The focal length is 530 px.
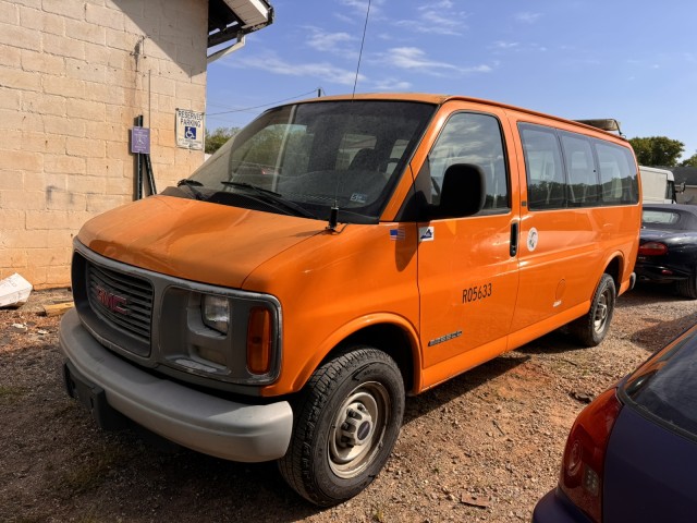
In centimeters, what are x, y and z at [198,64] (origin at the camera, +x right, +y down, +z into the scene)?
(-209, -275, 745)

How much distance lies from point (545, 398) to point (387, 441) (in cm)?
187

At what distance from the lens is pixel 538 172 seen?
407cm

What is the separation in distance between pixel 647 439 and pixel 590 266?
3.64 m

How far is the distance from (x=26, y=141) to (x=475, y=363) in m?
5.64

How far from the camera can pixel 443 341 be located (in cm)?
323

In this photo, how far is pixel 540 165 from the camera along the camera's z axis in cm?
412

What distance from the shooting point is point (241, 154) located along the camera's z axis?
364 centimetres

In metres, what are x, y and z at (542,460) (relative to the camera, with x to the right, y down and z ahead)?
(1.22, 1.25, 3.35)

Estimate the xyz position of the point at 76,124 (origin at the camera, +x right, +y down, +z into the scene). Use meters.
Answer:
(-3.31, -1.66, 6.48)

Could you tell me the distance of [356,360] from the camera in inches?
104

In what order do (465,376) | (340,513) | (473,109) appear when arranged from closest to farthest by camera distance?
(340,513)
(473,109)
(465,376)

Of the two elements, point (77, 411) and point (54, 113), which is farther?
point (54, 113)

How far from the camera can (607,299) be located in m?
5.72

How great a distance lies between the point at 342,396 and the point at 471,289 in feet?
3.96

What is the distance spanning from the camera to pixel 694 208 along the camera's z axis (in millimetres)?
9609

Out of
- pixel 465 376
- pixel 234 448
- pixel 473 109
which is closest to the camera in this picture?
pixel 234 448

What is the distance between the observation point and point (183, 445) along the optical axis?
2348 millimetres

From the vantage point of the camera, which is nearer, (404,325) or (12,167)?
(404,325)

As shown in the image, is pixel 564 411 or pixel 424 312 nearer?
pixel 424 312

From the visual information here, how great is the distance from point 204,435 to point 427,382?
143 cm

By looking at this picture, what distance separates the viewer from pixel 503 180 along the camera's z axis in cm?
368

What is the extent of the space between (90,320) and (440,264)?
2.04 metres
